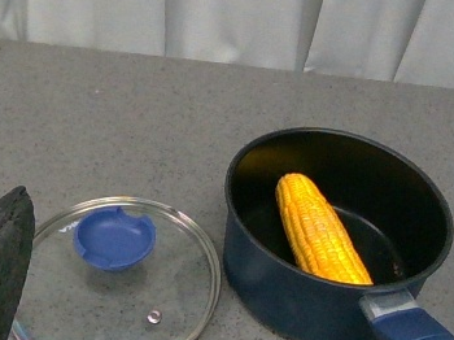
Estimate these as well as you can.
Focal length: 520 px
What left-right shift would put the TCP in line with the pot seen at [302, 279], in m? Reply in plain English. The off-center distance of the pot seen at [302, 279] from the gripper centerline is 0.058 m to the right.
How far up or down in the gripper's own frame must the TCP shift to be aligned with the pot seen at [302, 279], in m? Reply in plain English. The gripper's vertical error to the pot seen at [302, 279], expressed in its own frame, is 0.193 m down.
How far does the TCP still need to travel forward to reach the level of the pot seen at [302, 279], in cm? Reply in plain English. Only counting the approach direction, the pot seen at [302, 279] is forward of the fingertip plane by 15.6 cm.
